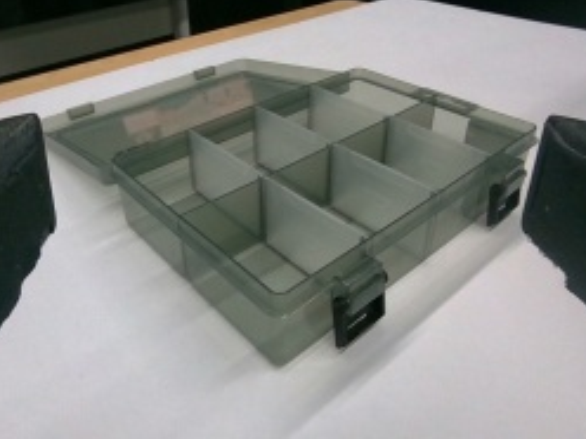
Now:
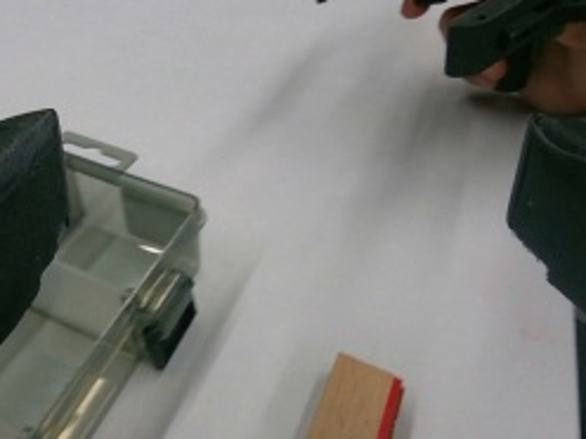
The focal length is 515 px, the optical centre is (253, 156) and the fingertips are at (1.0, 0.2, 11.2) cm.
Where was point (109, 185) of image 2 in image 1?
[461, 116]
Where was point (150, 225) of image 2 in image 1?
[484, 142]
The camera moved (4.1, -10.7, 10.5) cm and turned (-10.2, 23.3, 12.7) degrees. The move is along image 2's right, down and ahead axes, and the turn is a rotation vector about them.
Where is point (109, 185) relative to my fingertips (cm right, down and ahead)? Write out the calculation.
In image 1: (461, 116)
Lens distortion: small
With the camera's turn undone = (461, 116) rotated by (10.2, -23.3, -12.7) degrees = (222, 6)
Disparity in y = 6 − 185 = -179 px
Pixels from centre = 6 − 156 = -150 px
Depth = (focal length × move down − pixels from centre × move ahead) ÷ disparity = (515 × (-10.7) − (-150) × 10.5) ÷ (-179) = (-5510.5 − (-1575)) ÷ (-179) = -3935.5 ÷ (-179) = 22.0 cm
Right of the camera = (x − centre x) × depth ÷ focal length = (109 − 253) × 22.0 ÷ 515 = -6.2 cm
Down from the camera = (y − centre y) × depth ÷ focal length = (185 − 156) × 22.0 ÷ 515 = 1.2 cm
From the fingertips = (right, down, depth) − fingertips = (-6.2, 1.2, 22.0) − (1.0, 0.2, 11.2) = (-7.2, 1.0, 10.8) cm
Is that point where the fingertips would close? no
